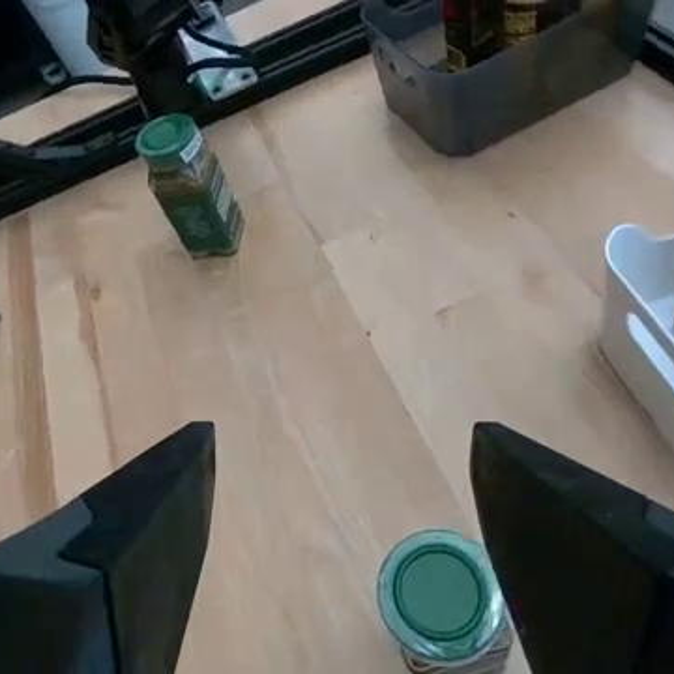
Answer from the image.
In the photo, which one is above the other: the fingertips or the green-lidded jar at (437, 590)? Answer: The fingertips
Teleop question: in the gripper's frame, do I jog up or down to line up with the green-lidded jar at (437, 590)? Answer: Down
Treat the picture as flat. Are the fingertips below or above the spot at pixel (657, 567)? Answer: Above
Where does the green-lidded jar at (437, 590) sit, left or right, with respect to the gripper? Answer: Right
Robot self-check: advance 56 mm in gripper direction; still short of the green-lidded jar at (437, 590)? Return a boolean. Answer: True
